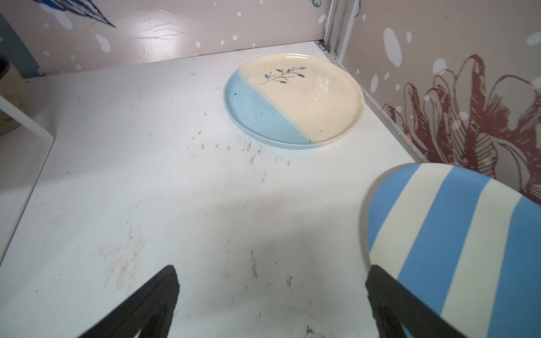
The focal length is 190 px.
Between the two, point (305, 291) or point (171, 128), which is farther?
point (171, 128)

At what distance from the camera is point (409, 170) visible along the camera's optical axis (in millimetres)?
226

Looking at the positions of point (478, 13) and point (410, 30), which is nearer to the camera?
point (478, 13)

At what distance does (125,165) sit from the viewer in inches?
8.90

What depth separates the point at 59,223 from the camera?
0.612 feet

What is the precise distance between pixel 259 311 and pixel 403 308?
0.121m

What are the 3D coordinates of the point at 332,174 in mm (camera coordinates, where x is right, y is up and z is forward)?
(77, -8, 231)

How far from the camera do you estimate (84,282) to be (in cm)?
16.1

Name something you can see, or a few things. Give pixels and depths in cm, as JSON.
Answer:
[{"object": "blue-striped plate", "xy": [457, 233], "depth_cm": 18.6}]

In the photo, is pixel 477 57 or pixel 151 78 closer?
pixel 477 57

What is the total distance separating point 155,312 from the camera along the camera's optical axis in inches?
3.10

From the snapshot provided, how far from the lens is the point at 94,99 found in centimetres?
28.9

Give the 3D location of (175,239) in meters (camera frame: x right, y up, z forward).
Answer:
(-0.091, -0.065, 0.183)

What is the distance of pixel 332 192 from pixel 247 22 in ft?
1.235

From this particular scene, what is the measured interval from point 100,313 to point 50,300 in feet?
0.145

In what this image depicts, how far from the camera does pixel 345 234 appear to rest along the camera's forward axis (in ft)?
0.632

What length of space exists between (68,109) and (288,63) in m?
0.351

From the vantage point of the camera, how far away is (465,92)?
252 millimetres
